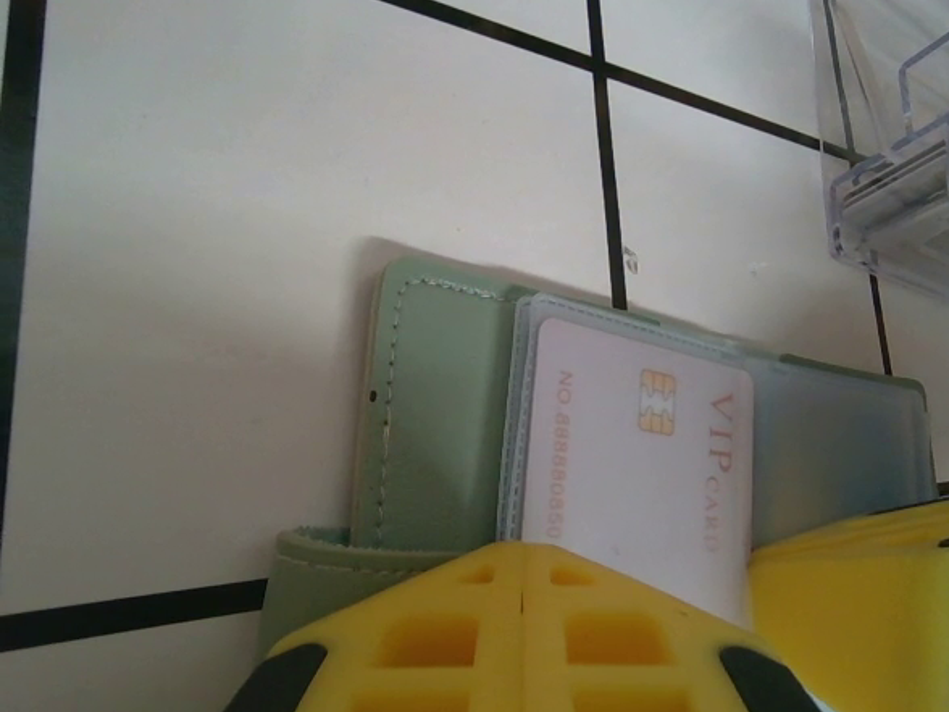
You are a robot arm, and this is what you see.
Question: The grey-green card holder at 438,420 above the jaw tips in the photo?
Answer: yes

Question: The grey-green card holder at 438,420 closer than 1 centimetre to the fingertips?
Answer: no

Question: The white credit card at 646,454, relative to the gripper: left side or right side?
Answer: right

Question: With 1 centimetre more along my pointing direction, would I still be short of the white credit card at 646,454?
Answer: yes

